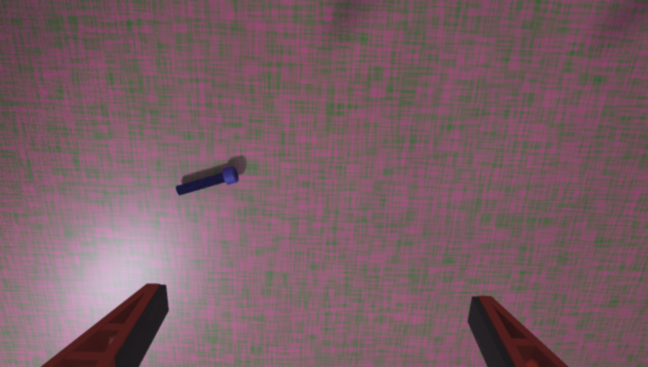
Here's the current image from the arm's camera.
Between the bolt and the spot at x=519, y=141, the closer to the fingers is the bolt.
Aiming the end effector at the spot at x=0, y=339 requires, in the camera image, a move down.
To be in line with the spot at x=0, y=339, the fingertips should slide 0.17 m left.
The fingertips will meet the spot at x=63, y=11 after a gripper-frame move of 0.10 m left, 0.08 m up and 0.08 m forward.
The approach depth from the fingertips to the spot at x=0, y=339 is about 0.08 m.
